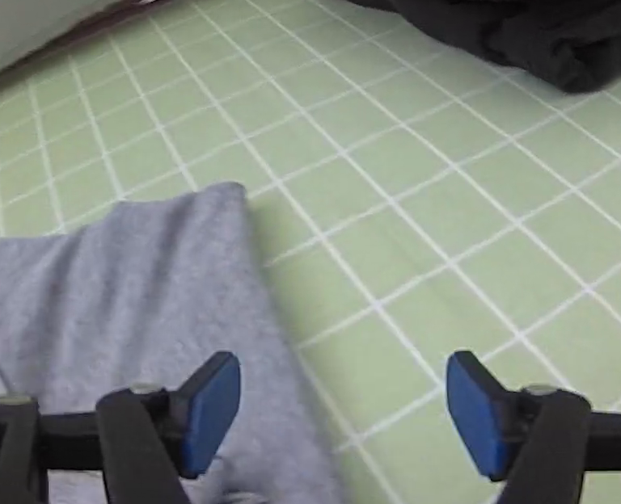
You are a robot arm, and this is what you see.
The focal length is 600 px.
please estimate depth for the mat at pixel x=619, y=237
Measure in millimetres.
236 mm.

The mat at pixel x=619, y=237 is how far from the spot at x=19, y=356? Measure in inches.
10.3 in.

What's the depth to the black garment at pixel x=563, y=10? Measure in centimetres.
31.2 cm.

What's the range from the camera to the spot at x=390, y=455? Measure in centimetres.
19.1 cm.

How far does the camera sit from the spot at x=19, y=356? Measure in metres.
0.233 m.

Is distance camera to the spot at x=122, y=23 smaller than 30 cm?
No.

